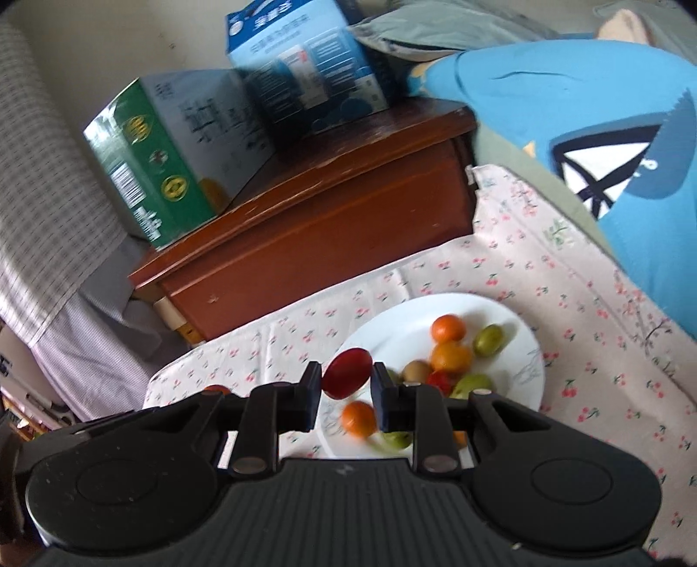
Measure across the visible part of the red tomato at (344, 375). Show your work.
True size: about 2.6 cm
Edge pixels: (326, 394), (368, 352)
Size in the image = sqrt((368 - 326)^2 + (394 - 352)^2) = 59 px
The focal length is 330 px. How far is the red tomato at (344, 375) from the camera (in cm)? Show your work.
Depth = focal length * true size / size in the image = 330 * 2.6 / 59 = 14.5 cm
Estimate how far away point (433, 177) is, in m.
0.357
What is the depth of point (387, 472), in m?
0.055
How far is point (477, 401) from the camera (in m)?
0.082
